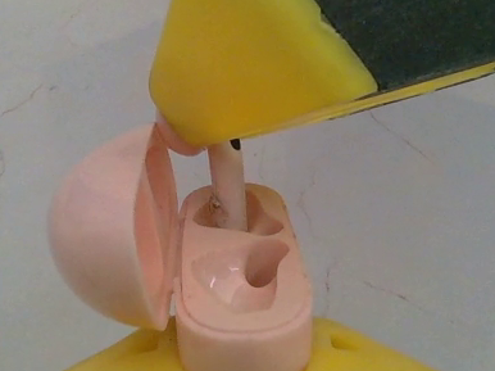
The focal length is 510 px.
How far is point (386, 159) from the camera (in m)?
0.33
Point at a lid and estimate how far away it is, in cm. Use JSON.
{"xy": [114, 208], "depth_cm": 6.8}
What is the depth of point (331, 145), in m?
0.34
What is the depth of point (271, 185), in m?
0.30
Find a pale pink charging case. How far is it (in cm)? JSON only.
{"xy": [126, 248], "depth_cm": 6.4}
